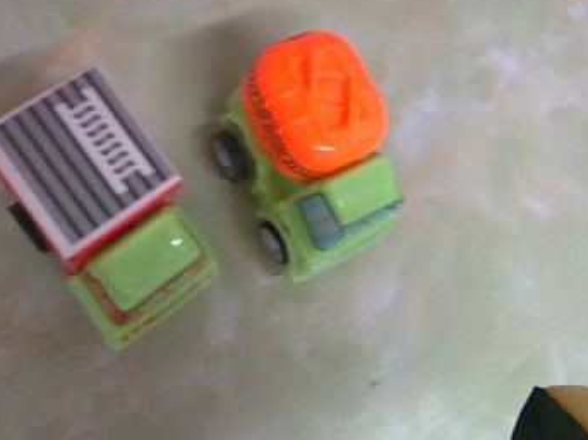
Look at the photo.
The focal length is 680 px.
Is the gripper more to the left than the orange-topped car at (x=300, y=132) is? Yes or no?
Yes.
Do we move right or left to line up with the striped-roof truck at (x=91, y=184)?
Pretty sure it's left.
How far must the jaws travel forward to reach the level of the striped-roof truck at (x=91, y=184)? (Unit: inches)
Roughly 1.4 in.
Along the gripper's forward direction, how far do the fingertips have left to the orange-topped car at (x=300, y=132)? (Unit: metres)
Looks like 0.053 m.
